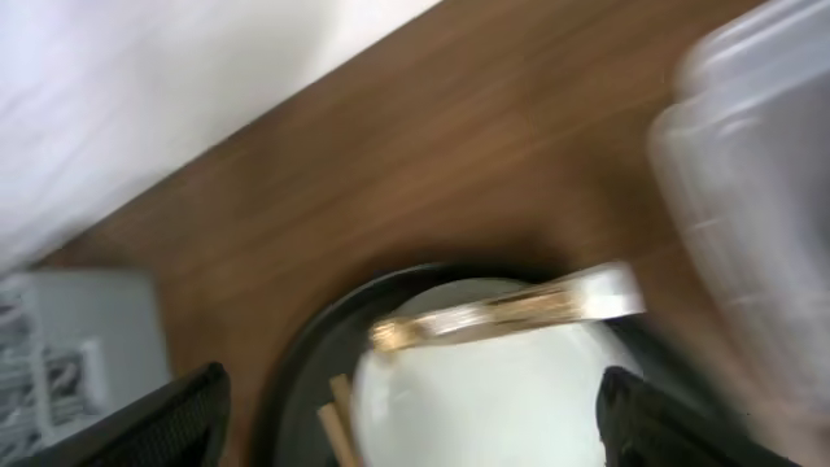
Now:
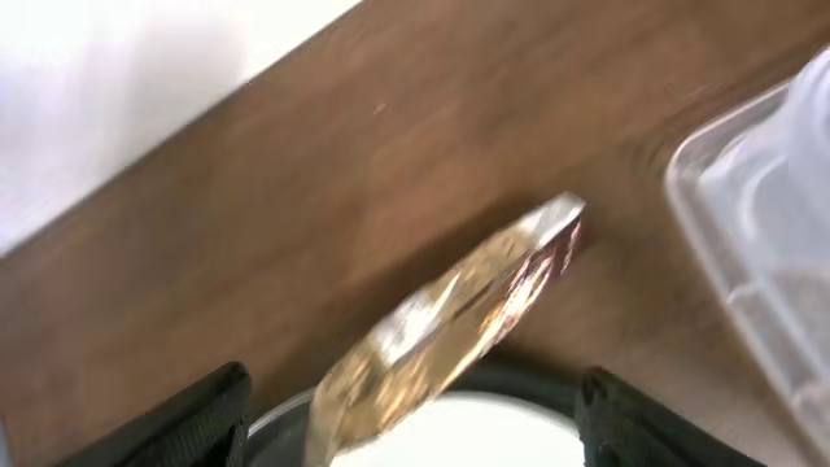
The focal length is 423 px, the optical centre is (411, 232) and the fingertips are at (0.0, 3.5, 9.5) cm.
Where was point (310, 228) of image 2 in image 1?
[386, 168]
